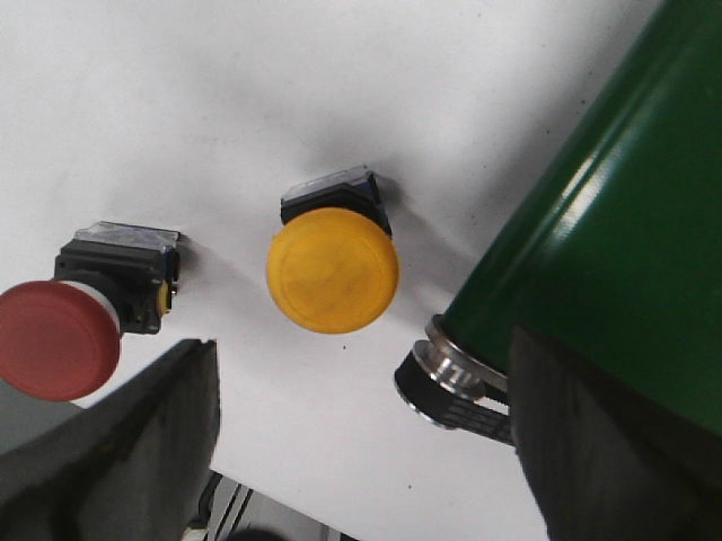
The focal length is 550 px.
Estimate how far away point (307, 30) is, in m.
0.208
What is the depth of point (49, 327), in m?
0.160
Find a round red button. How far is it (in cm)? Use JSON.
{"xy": [59, 335], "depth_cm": 16.1}
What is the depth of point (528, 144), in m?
0.222
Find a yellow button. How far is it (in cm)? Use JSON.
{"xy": [332, 271], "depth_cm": 15.7}
